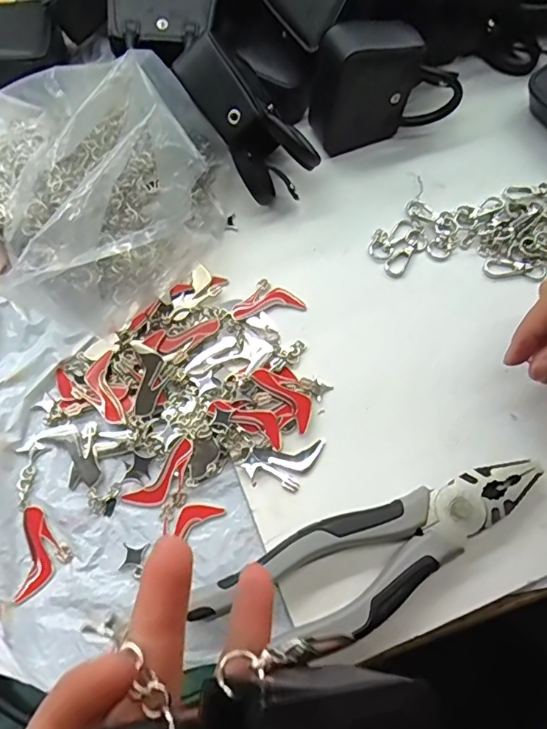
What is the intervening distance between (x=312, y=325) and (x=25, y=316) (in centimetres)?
18.0

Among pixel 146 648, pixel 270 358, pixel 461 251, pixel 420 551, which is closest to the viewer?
pixel 146 648

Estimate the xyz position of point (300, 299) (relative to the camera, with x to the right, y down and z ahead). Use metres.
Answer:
(0.017, -0.042, 0.339)

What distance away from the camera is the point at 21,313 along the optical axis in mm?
327

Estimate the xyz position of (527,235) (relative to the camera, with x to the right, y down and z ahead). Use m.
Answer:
(0.170, -0.086, 0.350)

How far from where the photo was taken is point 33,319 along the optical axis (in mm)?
325

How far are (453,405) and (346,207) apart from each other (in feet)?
0.52

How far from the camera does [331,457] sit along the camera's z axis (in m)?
0.30

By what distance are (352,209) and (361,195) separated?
13mm

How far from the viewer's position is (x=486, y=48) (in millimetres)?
408

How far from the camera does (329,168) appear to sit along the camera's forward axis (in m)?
0.38

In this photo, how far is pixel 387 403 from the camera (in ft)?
1.02

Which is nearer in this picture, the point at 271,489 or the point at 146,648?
the point at 146,648

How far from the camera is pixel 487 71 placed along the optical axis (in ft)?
1.38

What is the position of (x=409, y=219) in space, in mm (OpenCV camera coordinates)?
(94, -100, 360)

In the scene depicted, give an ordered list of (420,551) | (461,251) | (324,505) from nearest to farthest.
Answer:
1. (420,551)
2. (324,505)
3. (461,251)

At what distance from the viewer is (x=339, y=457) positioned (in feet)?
0.97

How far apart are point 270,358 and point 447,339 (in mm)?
113

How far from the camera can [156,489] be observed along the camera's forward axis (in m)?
0.29

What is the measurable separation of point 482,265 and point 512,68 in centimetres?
19.8

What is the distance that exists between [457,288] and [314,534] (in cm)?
18.7

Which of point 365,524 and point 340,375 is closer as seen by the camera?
point 365,524

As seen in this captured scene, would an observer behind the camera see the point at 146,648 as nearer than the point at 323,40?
Yes
